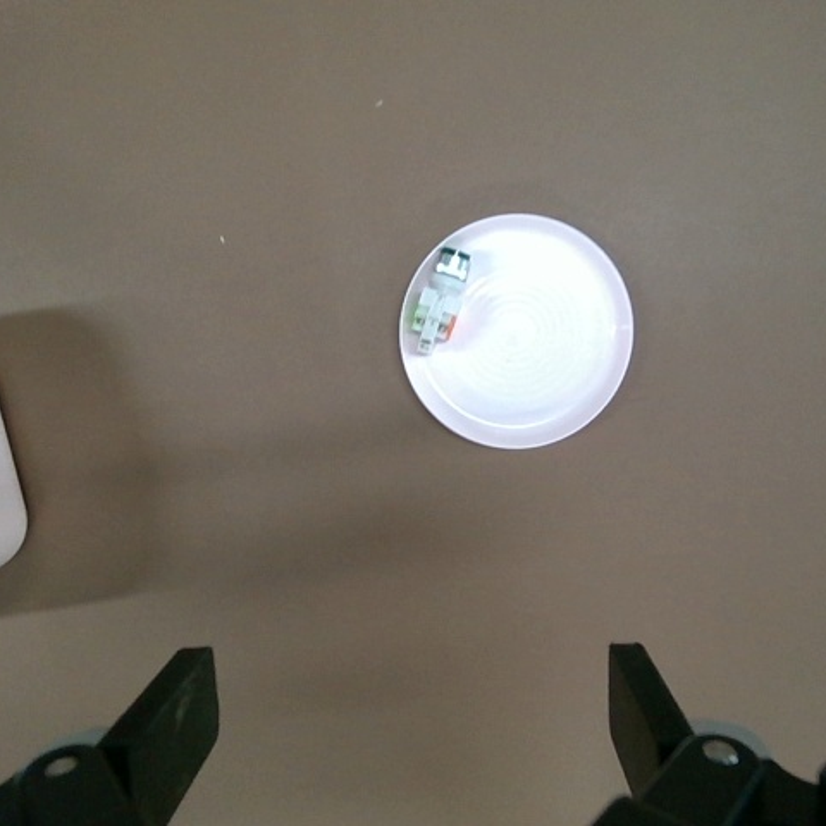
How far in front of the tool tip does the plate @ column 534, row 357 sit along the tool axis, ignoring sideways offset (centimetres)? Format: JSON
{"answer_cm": 38.9}

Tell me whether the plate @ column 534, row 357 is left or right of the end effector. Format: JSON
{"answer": "right"}

